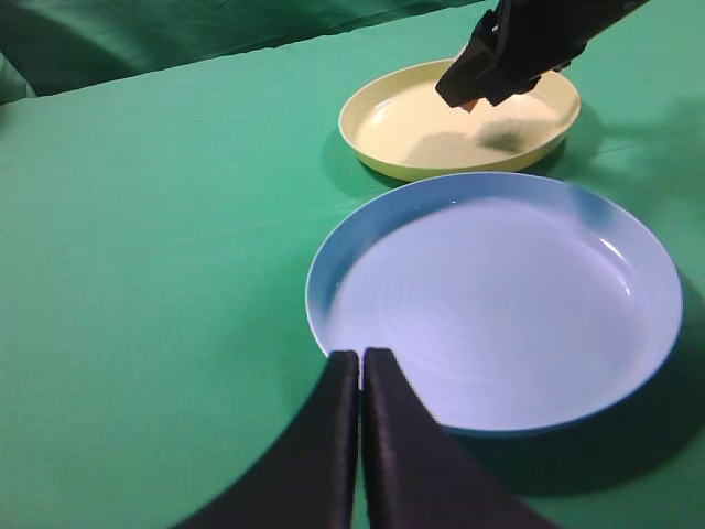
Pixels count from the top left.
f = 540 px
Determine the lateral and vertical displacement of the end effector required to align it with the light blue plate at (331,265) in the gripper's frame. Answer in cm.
1.7 left, 5.8 down

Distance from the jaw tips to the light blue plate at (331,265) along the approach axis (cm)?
20.7

